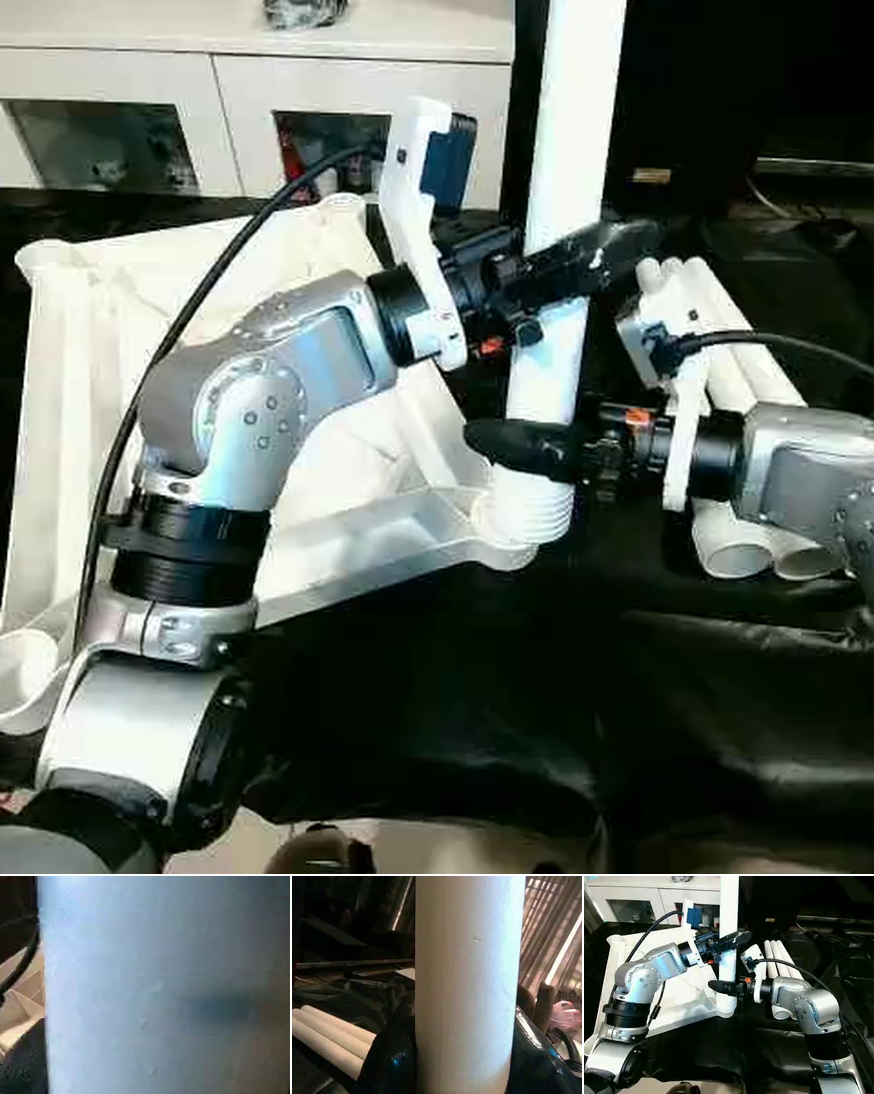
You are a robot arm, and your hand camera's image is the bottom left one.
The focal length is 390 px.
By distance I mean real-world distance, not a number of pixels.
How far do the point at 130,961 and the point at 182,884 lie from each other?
11 millimetres

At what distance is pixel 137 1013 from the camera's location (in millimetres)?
52

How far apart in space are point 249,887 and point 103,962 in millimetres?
19

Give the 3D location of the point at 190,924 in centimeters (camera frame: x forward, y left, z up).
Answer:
(4.6, -0.5, 0.7)

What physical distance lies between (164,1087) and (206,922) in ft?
0.081

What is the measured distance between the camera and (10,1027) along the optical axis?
0.358m

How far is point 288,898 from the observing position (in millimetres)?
45

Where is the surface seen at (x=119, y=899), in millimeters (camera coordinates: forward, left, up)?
(46, 3, 10)

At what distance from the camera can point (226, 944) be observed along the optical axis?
0.154 ft

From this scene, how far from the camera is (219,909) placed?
0.045 metres

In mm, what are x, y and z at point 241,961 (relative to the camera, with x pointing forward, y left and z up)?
(48, -12, 3)

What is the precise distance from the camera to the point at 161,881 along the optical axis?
0.144ft

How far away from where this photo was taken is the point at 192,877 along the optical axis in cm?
4.3

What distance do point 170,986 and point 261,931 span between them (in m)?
0.013

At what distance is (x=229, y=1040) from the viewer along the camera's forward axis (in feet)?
0.175

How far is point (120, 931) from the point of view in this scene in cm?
4.7
